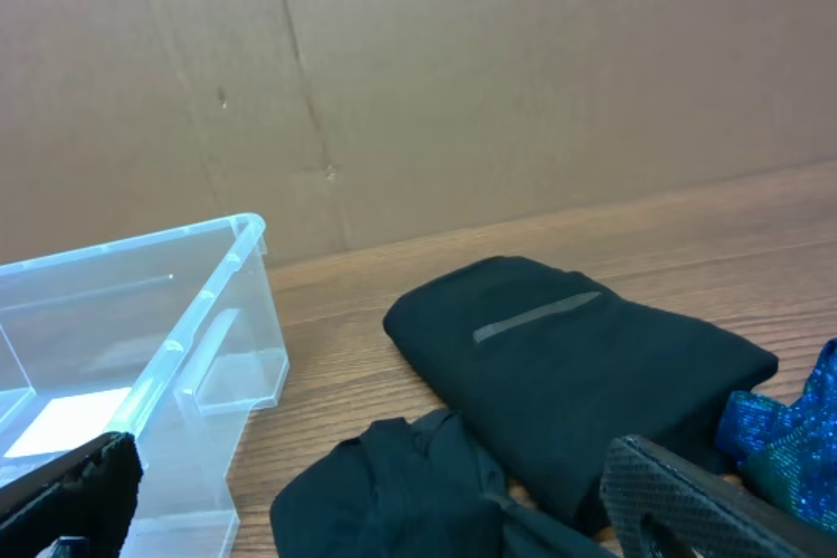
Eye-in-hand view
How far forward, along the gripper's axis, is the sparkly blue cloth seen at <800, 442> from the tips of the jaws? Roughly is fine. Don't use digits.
four inches
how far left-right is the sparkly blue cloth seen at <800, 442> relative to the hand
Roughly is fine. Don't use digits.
seven inches right
